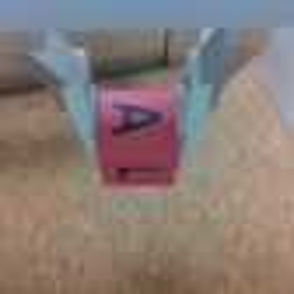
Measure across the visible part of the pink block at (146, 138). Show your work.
True span ~ 3.4 cm
Endpoints: (99, 138), (176, 138)
Apparent span = 176 - 99 = 77 px
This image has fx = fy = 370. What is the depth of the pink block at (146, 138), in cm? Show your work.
Depth = focal length * true span / apparent span = 370 * 3.4 / 77 = 16.3 cm
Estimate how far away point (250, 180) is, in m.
0.321
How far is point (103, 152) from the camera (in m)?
0.161
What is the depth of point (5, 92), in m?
0.368
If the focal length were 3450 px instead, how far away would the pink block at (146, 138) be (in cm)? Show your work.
Depth = focal length * true span / apparent span = 3450 * 3.4 / 77 = 152.3 cm
